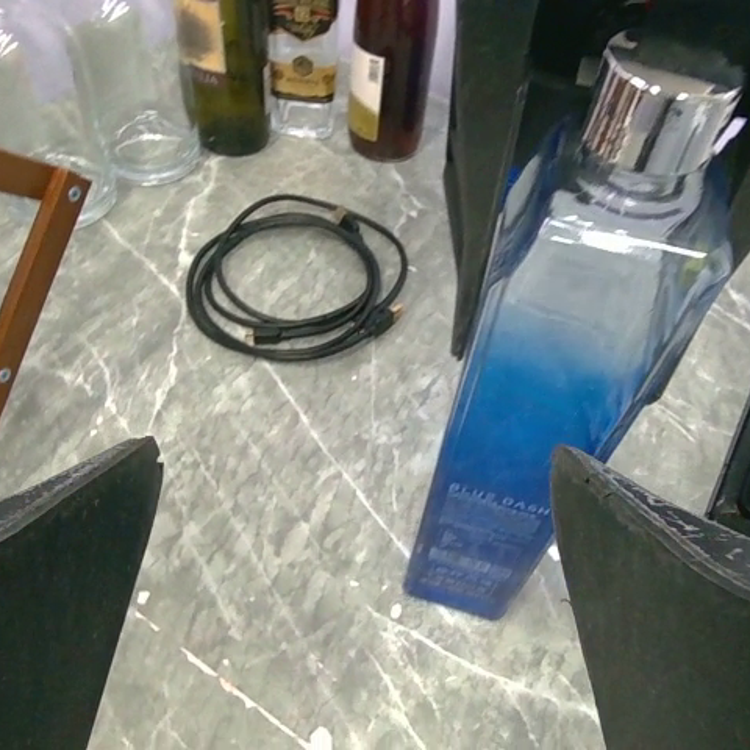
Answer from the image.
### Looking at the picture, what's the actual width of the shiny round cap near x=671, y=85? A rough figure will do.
3 centimetres

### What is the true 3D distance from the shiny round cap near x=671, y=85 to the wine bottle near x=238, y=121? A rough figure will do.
54 centimetres

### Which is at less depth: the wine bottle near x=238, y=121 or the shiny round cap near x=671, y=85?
the shiny round cap

